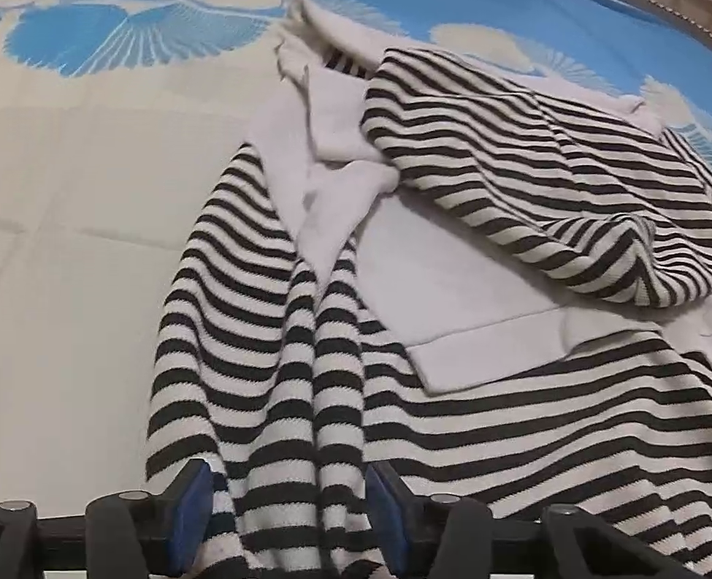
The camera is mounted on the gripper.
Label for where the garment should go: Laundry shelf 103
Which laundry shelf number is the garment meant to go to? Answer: The garment should go to laundry shelf 103.
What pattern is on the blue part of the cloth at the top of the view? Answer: Pale fan-like shapes
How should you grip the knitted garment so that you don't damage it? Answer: Pinch a fold of the fabric gently and lift slowly so the knit doesn't snag or stretch.
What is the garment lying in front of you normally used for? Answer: Wearing as clothing
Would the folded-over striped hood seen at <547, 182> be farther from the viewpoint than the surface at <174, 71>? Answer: no
